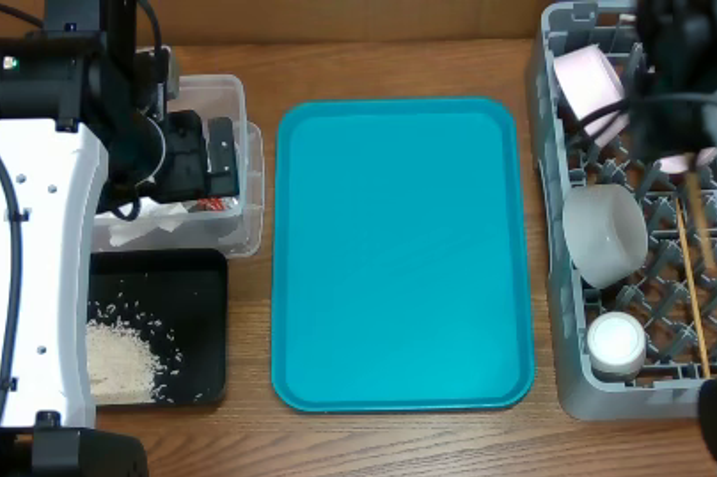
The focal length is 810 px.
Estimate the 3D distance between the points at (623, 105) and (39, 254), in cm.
45.7
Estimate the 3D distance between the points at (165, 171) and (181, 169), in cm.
1.3
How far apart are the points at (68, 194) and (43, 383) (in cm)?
11.0
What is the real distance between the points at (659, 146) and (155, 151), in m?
0.395
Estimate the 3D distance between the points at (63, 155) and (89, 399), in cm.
14.1
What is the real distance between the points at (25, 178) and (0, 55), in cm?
7.9
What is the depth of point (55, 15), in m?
0.538
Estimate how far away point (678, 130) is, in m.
0.620
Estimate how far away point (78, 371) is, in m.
0.464
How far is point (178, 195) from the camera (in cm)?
65.8
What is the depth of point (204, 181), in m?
0.648
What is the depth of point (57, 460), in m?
0.422
